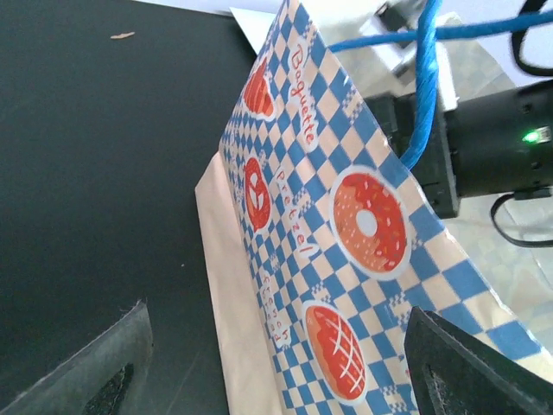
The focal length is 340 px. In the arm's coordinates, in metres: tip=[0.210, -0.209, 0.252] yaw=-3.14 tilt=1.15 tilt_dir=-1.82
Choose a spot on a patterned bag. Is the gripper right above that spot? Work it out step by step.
Patterned bag: pixel (348, 246)
Where the gripper would land: (136, 409)
Gap right in the picture ~ 0.048 m
Gap up in the picture ~ 0.052 m
Picture right, in the arm's axes = (cos(yaw), sin(yaw)) = (cos(-3.14), sin(-3.14)) = (-1.000, -0.002)
Picture up, in the arm's axes = (-sin(yaw), cos(yaw)) = (0.002, -1.000)
Move = gap right * picture right + gap up * picture up = 0.048 * (-1.000, -0.002) + 0.052 * (0.002, -1.000) = (-0.048, -0.052) m
New position = tip + move = (0.210, -0.209) + (-0.048, -0.052) = (0.162, -0.261) m
Distance to move = sqrt((-0.048)**2 + (-0.052)**2) = 0.071 m
Lined up (within 0.02 m)? 0.071 >= 0.02, so no
